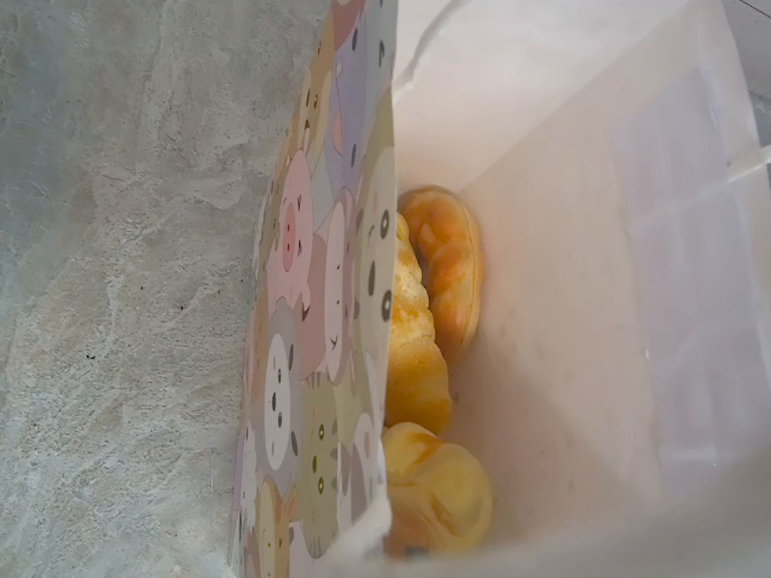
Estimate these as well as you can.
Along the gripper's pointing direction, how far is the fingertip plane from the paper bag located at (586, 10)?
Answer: Around 14.5 centimetres forward.
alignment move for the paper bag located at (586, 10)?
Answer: 7.5 centimetres right and 8.5 centimetres up in the end effector's frame.
